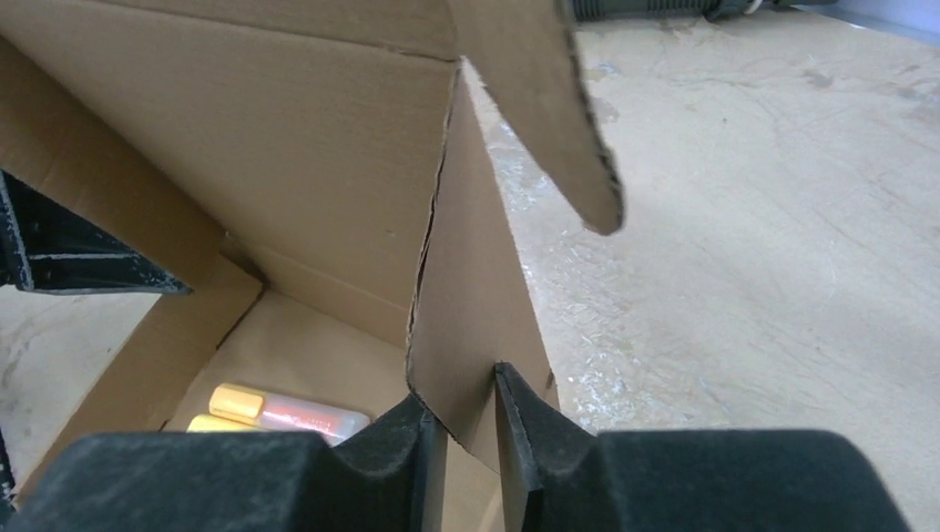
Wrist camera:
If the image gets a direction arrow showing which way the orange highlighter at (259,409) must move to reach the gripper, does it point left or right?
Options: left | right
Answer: right
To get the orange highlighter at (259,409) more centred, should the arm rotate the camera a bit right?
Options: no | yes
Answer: no
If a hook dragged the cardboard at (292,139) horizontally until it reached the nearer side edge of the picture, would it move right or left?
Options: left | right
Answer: left
